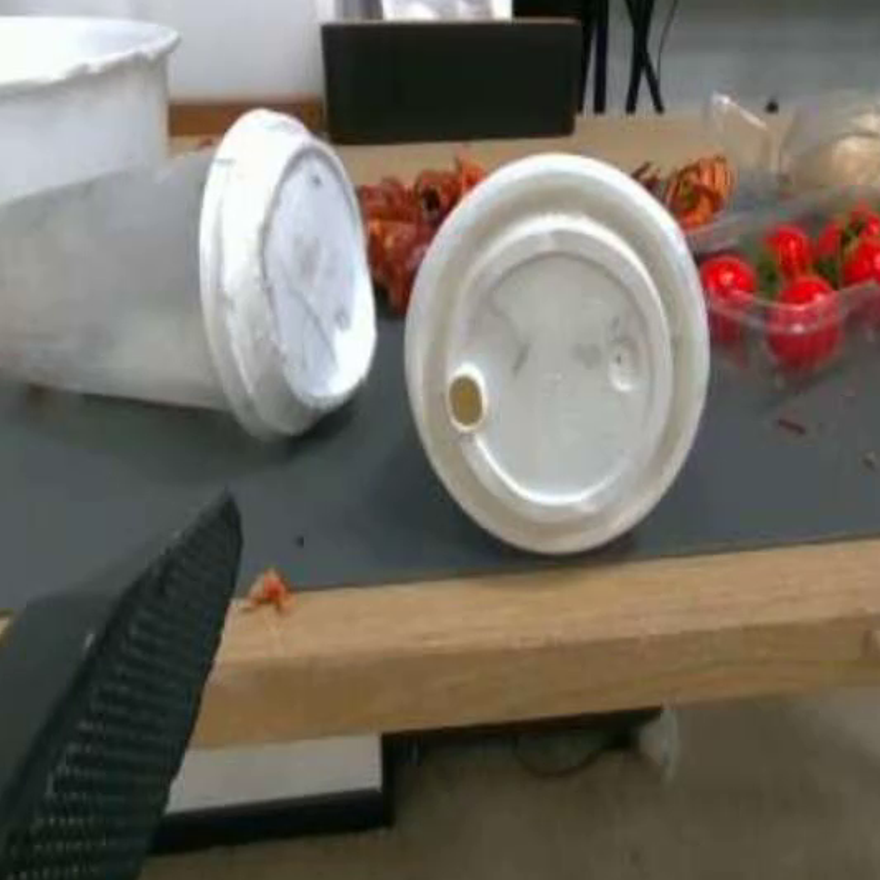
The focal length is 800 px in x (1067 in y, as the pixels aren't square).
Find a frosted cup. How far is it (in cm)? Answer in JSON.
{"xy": [202, 279], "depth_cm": 25.5}
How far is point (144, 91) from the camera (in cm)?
40.9
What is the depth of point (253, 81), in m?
0.761
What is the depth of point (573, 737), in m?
1.254
